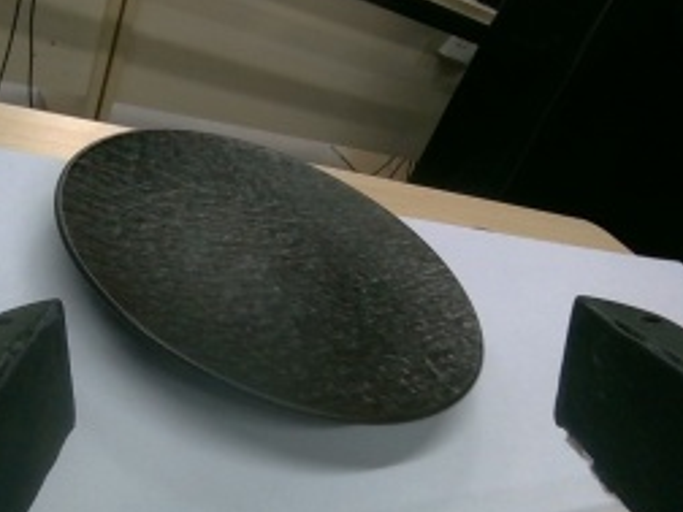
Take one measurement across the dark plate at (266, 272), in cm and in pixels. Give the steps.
Real size: about 19.9 cm
Edge pixels: (63, 172), (475, 377)
Size in pixels = sqrt((475 - 63)^2 + (377 - 172)^2) = 460 px
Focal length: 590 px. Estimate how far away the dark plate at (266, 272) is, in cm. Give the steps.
Depth = focal length * real size / size in pixels = 590 * 19.9 / 460 = 25.5 cm
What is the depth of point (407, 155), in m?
1.92
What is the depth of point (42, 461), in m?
0.08
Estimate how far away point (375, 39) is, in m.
1.60
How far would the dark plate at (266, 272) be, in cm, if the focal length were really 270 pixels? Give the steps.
Depth = focal length * real size / size in pixels = 270 * 19.9 / 460 = 11.7 cm
